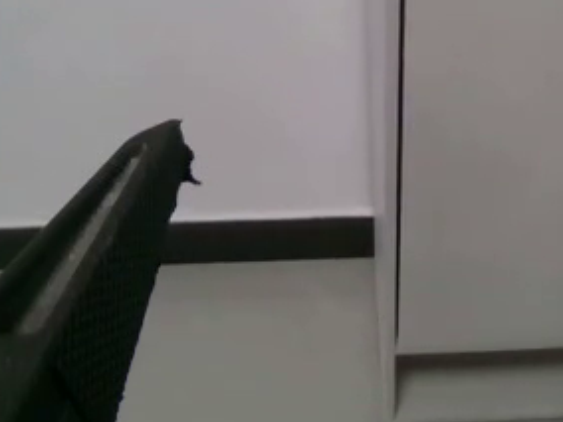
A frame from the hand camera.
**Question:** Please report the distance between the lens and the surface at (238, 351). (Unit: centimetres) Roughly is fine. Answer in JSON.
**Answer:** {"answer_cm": 65}

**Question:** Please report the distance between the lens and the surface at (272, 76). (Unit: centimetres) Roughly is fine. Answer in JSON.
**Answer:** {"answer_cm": 60}

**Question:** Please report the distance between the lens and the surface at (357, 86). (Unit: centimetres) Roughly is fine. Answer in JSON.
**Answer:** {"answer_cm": 60}

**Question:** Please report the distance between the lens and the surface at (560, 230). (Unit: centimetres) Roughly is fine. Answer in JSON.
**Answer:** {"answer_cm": 42}

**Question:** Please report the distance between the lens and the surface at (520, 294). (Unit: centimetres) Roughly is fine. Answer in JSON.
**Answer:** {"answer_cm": 46}

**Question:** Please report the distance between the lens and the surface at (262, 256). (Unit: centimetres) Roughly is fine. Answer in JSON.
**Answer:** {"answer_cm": 72}

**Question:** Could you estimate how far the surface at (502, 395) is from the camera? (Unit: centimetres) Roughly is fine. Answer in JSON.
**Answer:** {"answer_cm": 58}

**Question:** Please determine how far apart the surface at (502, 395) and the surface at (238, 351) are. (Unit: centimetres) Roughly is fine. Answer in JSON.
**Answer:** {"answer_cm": 25}

